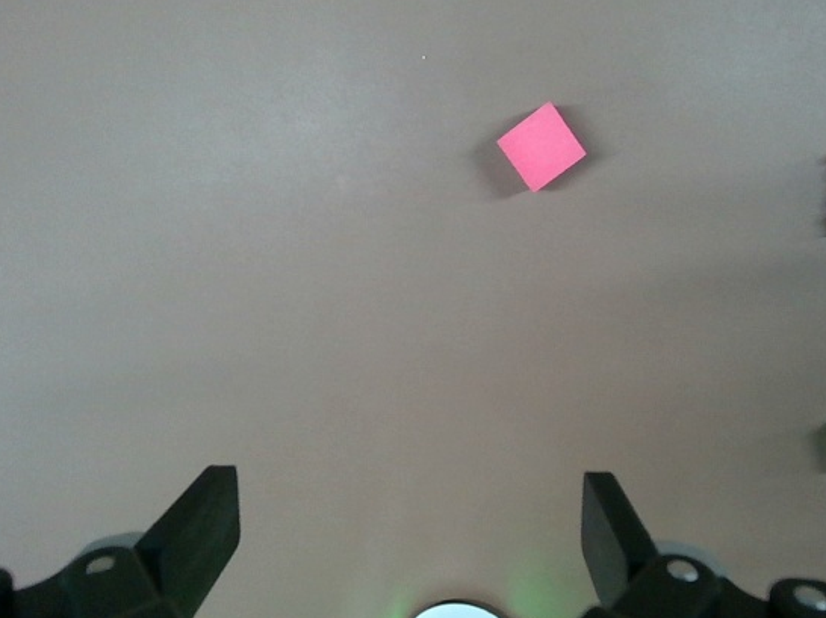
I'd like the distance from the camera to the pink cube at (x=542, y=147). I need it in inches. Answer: roughly 21.3 inches
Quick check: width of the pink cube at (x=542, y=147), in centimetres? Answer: roughly 5.8 centimetres
